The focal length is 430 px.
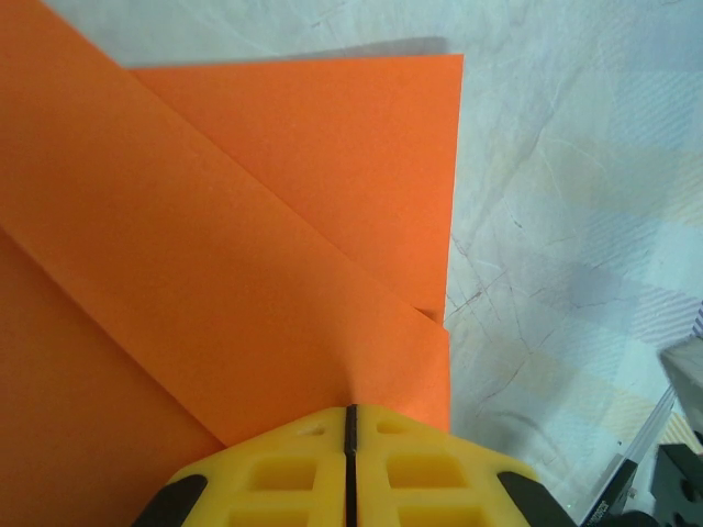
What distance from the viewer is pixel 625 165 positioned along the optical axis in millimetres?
169

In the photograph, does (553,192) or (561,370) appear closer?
(553,192)

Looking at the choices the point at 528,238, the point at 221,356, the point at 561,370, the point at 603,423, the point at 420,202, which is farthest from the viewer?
the point at 603,423

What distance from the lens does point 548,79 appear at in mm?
110

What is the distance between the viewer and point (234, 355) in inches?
2.64

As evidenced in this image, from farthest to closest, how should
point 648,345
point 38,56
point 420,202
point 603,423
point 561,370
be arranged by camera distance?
point 648,345
point 603,423
point 561,370
point 420,202
point 38,56

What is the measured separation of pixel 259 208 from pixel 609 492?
0.475 metres

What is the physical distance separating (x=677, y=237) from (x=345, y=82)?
0.997ft

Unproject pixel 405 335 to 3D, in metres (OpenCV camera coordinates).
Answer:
(0.013, 0.015, 0.094)

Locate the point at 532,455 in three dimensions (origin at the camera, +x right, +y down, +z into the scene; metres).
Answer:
(0.088, 0.089, 0.200)

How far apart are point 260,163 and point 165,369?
32mm

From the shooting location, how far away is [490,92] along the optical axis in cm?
9.5

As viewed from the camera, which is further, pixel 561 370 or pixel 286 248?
pixel 561 370

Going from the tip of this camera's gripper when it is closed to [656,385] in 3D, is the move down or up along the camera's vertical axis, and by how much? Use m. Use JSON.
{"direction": "down", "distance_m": 0.083}

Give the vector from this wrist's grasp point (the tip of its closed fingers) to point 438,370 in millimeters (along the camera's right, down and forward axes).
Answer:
(22, -9, 14)

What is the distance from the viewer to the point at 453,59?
0.082 metres

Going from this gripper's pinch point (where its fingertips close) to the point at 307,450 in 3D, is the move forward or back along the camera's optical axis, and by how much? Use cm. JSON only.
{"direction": "back", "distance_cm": 2.3}

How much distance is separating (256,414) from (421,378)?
0.143ft

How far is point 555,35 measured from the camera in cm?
10.6

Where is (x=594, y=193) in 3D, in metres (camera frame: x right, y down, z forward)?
(0.091, -0.026, 0.156)

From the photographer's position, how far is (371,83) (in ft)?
0.233

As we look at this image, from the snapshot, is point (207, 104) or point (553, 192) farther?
point (553, 192)

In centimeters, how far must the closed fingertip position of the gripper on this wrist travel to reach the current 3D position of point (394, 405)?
1.2

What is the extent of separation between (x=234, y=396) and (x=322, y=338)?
0.060 feet

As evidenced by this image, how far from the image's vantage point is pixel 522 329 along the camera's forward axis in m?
0.146

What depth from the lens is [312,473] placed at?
0.069 m
